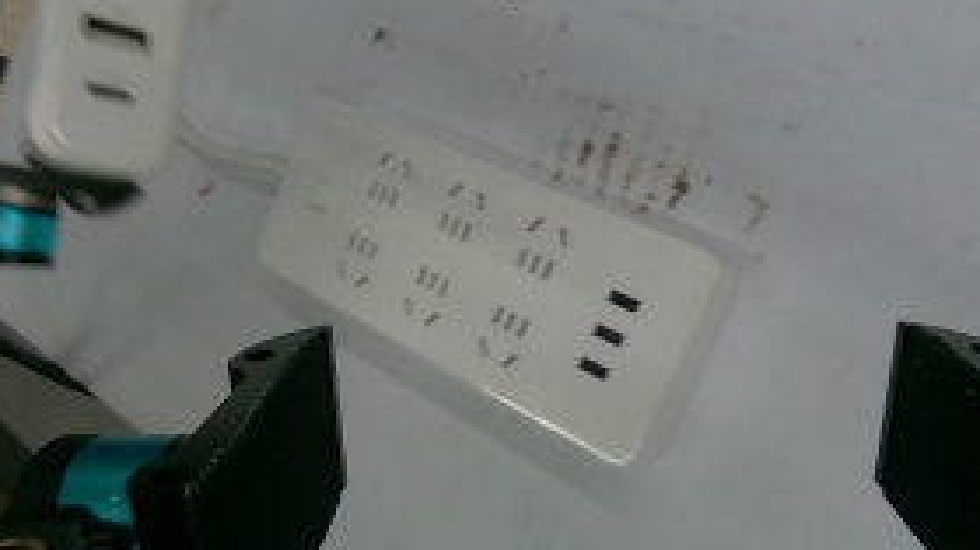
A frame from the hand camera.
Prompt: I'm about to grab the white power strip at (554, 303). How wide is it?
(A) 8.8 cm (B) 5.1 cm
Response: A

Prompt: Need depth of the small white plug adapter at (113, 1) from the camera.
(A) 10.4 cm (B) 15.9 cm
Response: B

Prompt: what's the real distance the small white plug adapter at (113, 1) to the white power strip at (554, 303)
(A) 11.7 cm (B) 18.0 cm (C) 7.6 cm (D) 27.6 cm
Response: B

